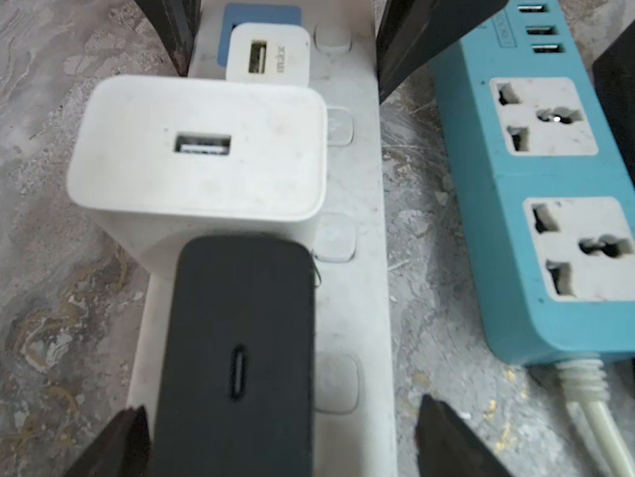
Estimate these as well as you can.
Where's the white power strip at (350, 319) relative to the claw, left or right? Right.
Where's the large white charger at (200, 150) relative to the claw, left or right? Left.
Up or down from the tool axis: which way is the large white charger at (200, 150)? Up.
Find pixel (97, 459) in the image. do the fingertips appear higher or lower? Higher.
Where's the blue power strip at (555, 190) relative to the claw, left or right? Right.
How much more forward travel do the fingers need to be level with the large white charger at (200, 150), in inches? 0.7 inches.
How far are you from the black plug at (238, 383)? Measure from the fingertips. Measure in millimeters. 31 millimeters.
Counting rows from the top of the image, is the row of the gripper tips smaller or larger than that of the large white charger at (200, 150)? Larger.
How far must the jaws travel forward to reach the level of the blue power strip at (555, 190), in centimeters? 6.8 centimeters.
